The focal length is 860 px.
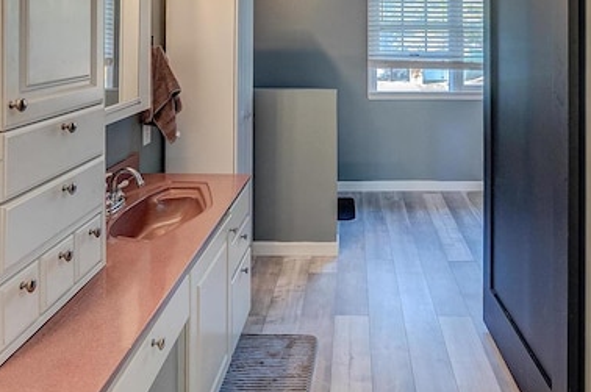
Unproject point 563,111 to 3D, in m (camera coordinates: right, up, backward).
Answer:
(0.76, 0.24, -2.43)

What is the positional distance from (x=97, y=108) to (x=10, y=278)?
0.62 meters

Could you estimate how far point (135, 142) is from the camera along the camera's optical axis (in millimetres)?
3903

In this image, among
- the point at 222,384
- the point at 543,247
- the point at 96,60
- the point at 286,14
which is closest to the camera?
the point at 96,60

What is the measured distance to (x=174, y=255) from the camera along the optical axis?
94.5 inches

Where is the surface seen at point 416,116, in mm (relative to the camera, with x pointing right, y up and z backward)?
(1086, 714, -7712)

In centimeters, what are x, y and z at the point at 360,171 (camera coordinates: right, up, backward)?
(59, 23, -779)

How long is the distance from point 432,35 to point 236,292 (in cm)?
492

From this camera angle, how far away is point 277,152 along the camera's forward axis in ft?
17.8

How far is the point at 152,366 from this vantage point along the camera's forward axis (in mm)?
1914

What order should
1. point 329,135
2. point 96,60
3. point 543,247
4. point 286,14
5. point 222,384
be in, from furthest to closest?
point 286,14 > point 329,135 > point 222,384 > point 543,247 > point 96,60

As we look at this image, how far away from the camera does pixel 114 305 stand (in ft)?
6.39

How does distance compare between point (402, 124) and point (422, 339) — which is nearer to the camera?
point (422, 339)

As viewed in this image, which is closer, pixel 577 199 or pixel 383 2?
pixel 577 199

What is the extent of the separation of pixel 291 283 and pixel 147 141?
3.98ft

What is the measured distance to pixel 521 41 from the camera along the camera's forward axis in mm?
2991

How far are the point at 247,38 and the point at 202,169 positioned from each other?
80cm

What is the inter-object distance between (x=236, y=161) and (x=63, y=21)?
2763 millimetres

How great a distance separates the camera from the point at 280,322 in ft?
13.5

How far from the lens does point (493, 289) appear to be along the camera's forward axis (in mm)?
3659

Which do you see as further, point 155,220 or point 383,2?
point 383,2

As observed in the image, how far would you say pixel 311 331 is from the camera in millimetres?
3968

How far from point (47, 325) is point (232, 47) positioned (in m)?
2.87
